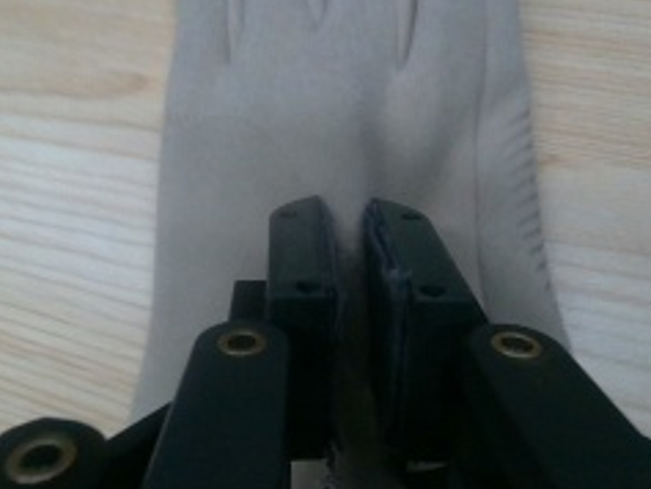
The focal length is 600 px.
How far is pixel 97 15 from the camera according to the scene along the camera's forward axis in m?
0.156

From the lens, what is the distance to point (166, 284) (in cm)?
10.9

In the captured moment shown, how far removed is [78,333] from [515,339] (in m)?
0.085

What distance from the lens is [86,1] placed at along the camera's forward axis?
15.8 centimetres

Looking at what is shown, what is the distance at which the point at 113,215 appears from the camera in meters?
0.129

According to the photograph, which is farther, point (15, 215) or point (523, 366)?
point (15, 215)

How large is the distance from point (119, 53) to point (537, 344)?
0.412 ft

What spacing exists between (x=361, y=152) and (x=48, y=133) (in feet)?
0.255

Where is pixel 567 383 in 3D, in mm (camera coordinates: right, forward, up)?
(26, 66, -15)

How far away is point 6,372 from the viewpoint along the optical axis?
0.372 ft

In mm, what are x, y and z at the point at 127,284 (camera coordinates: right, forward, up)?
(-41, 121, -8)

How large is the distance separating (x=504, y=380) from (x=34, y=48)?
0.144m

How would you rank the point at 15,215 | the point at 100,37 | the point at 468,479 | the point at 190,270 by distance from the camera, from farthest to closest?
the point at 100,37, the point at 15,215, the point at 190,270, the point at 468,479

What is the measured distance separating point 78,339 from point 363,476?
65 mm

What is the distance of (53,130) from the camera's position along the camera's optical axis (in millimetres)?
139

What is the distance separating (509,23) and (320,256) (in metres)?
0.086

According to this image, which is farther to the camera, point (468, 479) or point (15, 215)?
point (15, 215)

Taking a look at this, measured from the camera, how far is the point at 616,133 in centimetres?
14.0

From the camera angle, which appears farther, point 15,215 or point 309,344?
point 15,215

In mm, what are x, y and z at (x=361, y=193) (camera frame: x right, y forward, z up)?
(6, 110, 9)

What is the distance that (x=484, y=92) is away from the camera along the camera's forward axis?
0.125 meters

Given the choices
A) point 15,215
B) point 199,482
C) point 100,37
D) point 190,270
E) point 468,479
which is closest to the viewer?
point 199,482

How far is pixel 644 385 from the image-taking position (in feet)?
0.377
